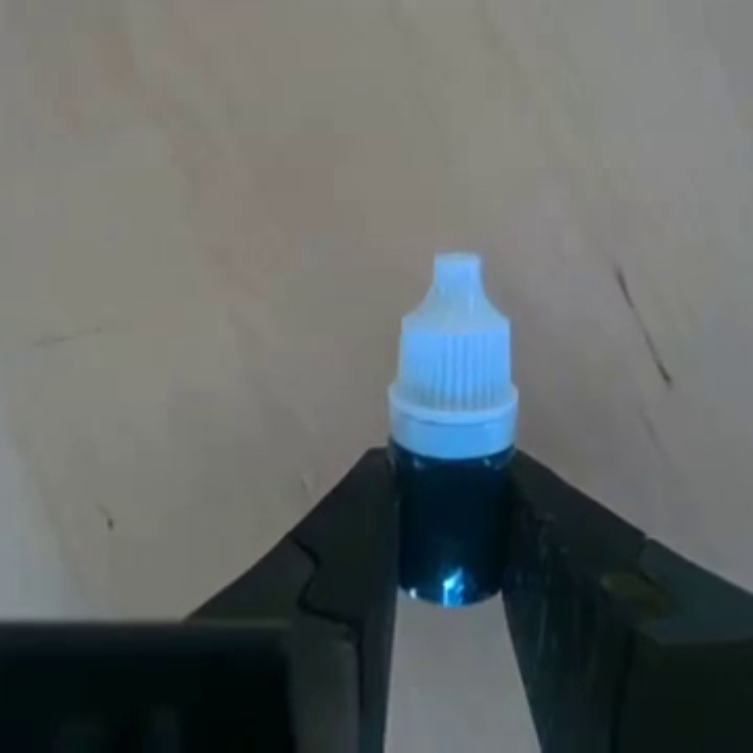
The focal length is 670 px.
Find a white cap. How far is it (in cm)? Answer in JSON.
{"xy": [454, 394], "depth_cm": 8.9}
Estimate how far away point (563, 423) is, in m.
0.111
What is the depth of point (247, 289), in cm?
11.7
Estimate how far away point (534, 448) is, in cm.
11.2
